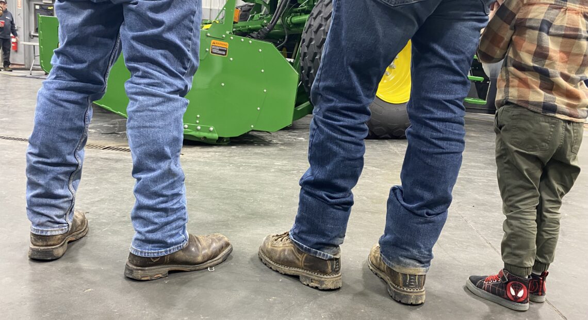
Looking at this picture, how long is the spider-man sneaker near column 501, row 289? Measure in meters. 0.170
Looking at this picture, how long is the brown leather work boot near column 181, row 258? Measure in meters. 0.298
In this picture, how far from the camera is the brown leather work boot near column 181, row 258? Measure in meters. 1.839
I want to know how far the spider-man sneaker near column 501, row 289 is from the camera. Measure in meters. 1.833
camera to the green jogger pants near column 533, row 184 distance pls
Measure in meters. 1.811
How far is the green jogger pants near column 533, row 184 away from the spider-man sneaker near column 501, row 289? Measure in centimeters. 29.3
